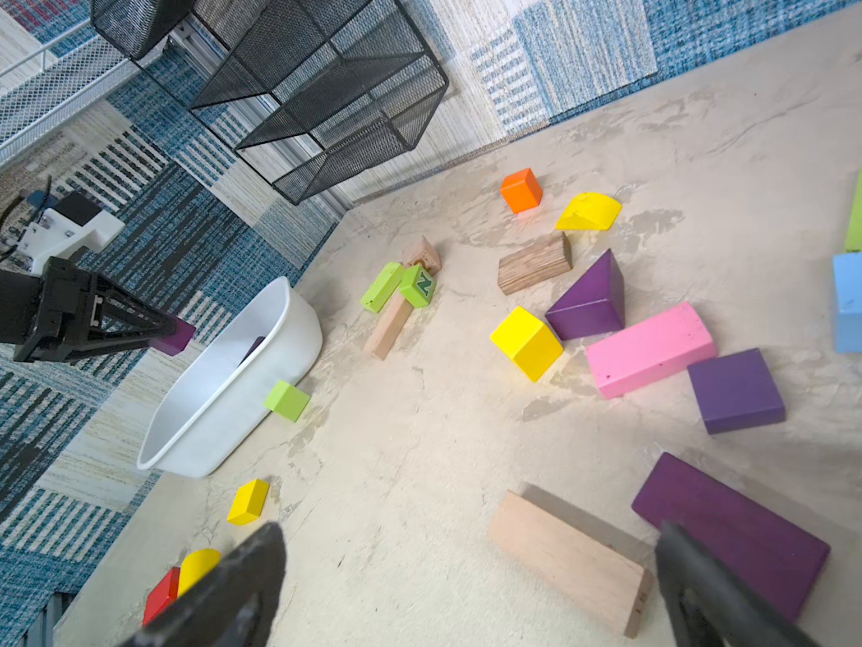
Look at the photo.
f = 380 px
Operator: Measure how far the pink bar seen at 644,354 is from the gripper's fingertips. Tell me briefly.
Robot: About 14.9 cm.
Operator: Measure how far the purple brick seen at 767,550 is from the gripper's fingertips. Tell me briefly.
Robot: About 11.6 cm.
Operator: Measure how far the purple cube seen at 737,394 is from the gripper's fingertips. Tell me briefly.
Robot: About 14.1 cm.
